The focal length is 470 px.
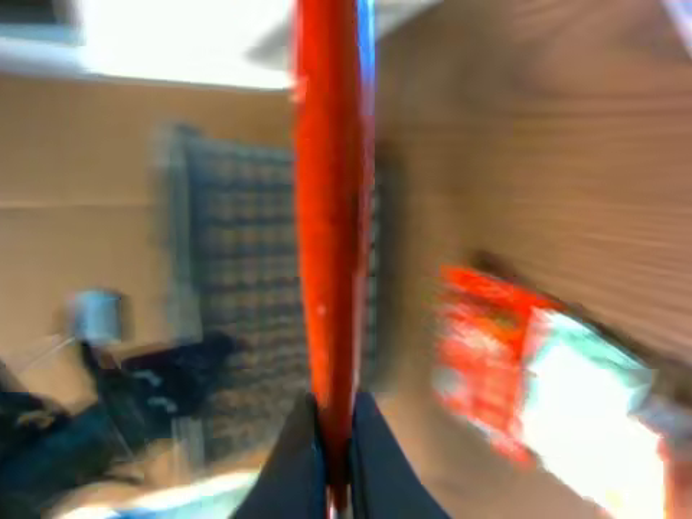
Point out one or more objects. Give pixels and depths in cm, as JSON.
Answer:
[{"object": "flat packet", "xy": [329, 216], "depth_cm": 7.2}]

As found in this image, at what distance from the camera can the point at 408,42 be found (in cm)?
56.1

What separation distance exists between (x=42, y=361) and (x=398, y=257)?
63.9 centimetres

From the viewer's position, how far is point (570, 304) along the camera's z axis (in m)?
0.392

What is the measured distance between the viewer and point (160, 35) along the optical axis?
2.064 feet

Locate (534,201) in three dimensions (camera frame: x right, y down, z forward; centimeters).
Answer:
(16.5, -5.1, 41.7)

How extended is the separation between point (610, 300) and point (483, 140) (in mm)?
192

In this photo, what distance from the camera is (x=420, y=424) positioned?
0.594 metres

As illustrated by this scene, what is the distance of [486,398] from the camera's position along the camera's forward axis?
43.9cm

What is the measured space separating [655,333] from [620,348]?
2.6 cm

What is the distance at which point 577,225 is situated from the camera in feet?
1.253

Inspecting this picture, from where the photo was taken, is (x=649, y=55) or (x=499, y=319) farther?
(x=499, y=319)

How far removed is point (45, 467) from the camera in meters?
0.320

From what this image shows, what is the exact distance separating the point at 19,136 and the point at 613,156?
32.58 inches

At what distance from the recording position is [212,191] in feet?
1.557

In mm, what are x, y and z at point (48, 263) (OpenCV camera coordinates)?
(-506, 6, 766)

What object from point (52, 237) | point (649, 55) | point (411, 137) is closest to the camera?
point (649, 55)

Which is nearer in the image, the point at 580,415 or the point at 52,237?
the point at 580,415
